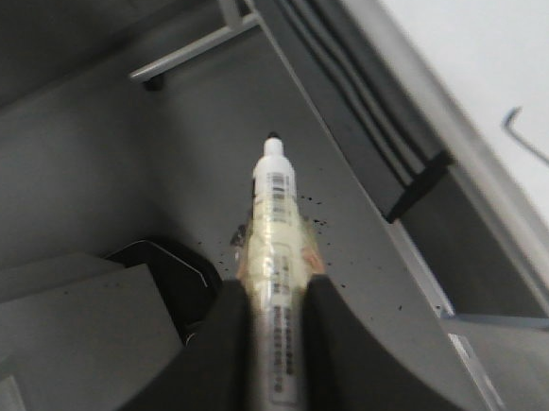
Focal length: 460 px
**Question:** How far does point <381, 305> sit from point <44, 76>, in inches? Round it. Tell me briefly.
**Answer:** Going straight from point <44, 76> to point <381, 305> covers 39 in.

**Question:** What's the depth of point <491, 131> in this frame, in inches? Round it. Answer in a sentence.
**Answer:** Relative to the camera, point <491, 131> sits at a depth of 9 in.

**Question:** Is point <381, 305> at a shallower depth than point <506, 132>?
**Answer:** No.

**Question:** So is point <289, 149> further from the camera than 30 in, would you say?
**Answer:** Yes.

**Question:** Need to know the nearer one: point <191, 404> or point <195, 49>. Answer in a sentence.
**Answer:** Between point <191, 404> and point <195, 49>, the one more in the foreground is point <191, 404>.

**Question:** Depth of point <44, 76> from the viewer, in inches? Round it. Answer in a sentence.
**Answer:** As far as I can tell, point <44, 76> is 45 in from the camera.

